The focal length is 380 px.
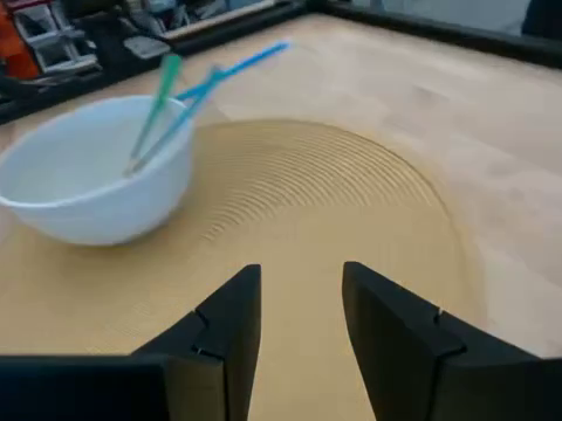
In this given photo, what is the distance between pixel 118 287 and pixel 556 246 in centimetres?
28.7

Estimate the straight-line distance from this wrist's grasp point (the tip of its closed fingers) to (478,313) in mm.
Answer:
148

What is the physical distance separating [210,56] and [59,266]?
16.92 inches

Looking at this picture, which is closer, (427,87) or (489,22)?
(427,87)

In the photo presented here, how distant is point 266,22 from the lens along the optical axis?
662 millimetres

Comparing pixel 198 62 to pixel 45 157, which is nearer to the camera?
pixel 45 157

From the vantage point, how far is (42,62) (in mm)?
1868

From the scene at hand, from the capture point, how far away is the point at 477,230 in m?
0.254

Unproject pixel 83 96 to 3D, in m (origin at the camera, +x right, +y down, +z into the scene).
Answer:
(-0.302, -0.174, 0.559)

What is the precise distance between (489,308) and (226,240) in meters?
0.175

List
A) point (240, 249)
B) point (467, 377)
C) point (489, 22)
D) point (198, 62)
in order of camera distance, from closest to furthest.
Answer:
point (467, 377), point (240, 249), point (198, 62), point (489, 22)

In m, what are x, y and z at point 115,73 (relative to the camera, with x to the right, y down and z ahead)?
(-0.258, -0.213, 0.571)

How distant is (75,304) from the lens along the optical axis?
25.6 cm

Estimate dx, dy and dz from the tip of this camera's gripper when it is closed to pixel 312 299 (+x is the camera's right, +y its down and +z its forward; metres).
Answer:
(0.013, 0.036, 0.121)

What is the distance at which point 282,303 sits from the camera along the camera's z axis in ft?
0.761

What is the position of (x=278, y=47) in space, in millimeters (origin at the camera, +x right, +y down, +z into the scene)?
(-5, -238, 549)

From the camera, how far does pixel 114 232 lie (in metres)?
0.256

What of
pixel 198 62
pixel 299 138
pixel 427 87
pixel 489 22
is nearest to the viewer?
pixel 299 138

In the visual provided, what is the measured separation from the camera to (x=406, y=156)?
1.071ft

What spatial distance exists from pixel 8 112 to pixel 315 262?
52.7 centimetres

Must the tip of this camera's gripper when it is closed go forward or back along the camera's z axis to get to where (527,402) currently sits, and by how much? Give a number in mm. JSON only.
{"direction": "back", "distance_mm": 68}

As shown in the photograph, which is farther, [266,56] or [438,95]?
[266,56]

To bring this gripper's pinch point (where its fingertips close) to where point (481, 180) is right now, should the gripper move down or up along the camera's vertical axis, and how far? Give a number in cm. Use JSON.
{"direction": "up", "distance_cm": 4.1}

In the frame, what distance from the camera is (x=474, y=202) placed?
273 millimetres

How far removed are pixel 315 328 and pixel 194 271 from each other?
0.096 metres

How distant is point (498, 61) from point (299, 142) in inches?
10.04

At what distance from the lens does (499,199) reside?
0.894ft
